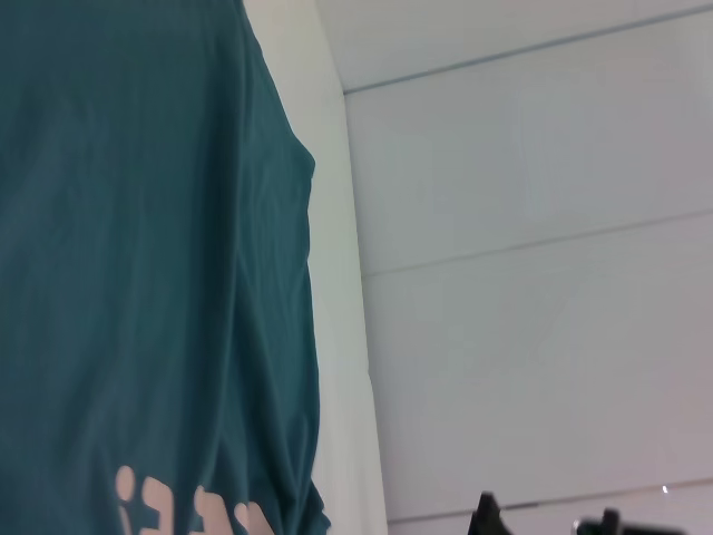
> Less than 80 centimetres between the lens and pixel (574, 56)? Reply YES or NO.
NO
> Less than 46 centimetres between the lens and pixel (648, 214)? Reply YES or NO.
NO
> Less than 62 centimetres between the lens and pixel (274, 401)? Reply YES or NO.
YES
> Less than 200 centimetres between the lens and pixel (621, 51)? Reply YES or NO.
YES
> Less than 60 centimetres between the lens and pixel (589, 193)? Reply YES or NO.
NO
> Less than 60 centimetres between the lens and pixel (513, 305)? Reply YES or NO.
NO
